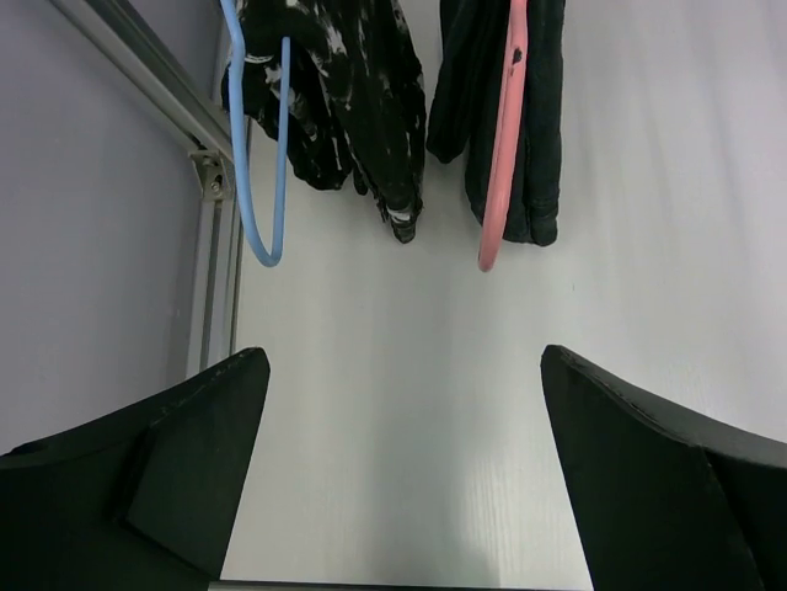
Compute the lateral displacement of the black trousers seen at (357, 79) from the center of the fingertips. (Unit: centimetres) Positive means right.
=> -2.9
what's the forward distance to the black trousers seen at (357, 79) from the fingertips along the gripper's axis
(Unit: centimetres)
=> 20.7
